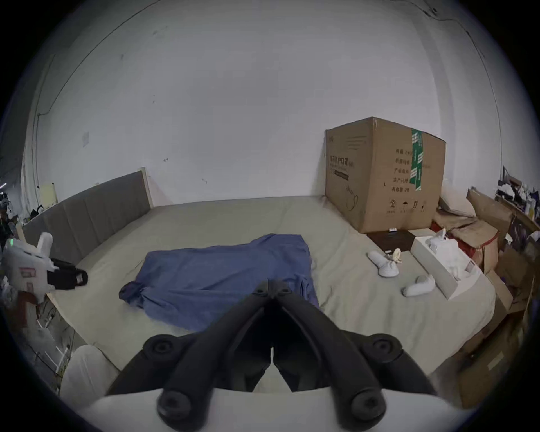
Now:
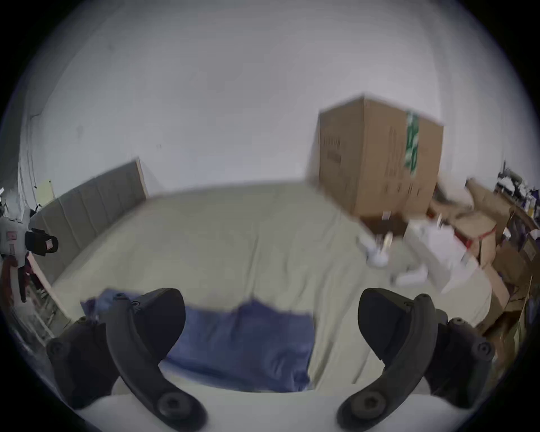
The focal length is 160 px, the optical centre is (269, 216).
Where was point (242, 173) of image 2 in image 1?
[249, 189]
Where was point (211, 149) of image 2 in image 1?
[218, 164]
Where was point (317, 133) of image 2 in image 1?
[323, 150]
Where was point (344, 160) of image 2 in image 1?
[352, 177]
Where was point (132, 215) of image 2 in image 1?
[135, 225]
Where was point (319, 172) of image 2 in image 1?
[325, 189]
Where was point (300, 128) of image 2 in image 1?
[307, 145]
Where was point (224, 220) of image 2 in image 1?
[232, 236]
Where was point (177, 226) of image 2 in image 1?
[182, 240]
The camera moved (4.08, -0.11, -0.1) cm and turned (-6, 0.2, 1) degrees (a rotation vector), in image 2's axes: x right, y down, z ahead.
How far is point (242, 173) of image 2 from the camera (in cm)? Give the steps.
Same point in image 1: (249, 189)
Lens distortion: small
Without the rotation = (249, 189) rotated by (6, -0.2, -1) degrees = (247, 172)
Disparity in x = 247 − 242 = 5 px, too small to triangulate
Estimated depth ≈ 113.3 cm
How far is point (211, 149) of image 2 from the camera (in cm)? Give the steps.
Same point in image 1: (218, 164)
Lens distortion: too large to triangulate
Estimated depth ≈ 106.0 cm
